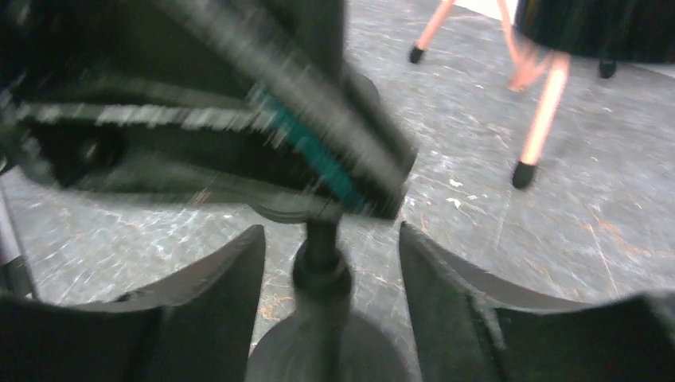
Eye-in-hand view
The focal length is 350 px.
### What is the distance between the camera and the post at 322,239? Answer in cm. Format: JSON
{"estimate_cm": 11.5}

### Could you figure out which of the point at 131,265 and the point at 585,97 is farther away? Format: JSON
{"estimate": "point at 585,97"}

### Where along the depth axis is the point at 184,14, counting from the camera? Answer in cm. Format: JSON
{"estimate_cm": 6.4}

### Distance from the point at 466,115 to the post at 322,239? Answer in cm. Format: JSON
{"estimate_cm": 35.3}

### Is it the point at 425,300 or the point at 584,202 that's closer to the camera? Format: JSON
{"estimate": "point at 425,300"}

### Relative to the point at 128,37, how far back does the point at 466,115 sit? Answer in cm. Format: JSON
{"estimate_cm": 34.1}

